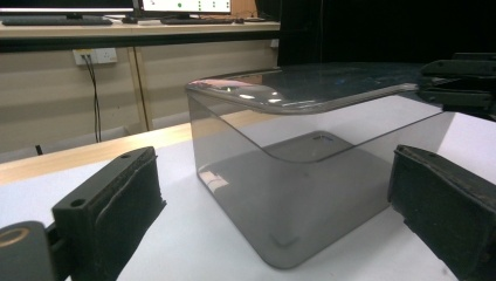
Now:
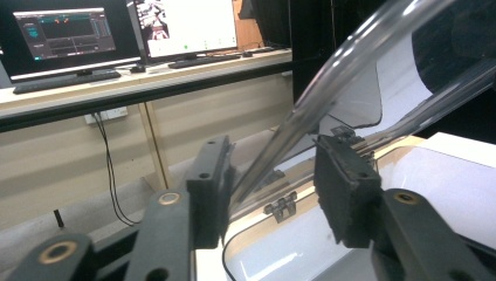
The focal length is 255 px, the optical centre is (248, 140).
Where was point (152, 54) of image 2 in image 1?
[145, 7]
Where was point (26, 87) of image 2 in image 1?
[15, 20]
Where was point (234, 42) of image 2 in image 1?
[228, 8]
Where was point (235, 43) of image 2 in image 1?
[229, 9]
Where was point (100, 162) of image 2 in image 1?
[87, 104]
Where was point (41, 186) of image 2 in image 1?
[28, 120]
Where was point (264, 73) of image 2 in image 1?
[252, 37]
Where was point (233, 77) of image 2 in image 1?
[221, 37]
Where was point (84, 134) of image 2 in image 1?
[74, 74]
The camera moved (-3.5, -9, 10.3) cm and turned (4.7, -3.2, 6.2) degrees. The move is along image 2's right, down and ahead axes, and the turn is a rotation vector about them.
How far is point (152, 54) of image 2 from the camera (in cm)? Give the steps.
Match in image 1: (145, 7)
Lens distortion: small
Corrected for the turn = (145, 7) rotated by (-4.7, 3.2, -6.2) degrees = (153, 45)
Shift in y = 45 − 54 = -9 px, too small to triangulate
Depth ≈ 147.0 cm
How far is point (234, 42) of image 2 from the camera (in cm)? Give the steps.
Match in image 1: (228, 8)
Lens distortion: small
Corrected for the turn = (228, 8) rotated by (-4.7, 3.2, -6.2) degrees = (230, 36)
Shift in y = 36 − 42 = -6 px, too small to triangulate
Depth ≈ 170.3 cm
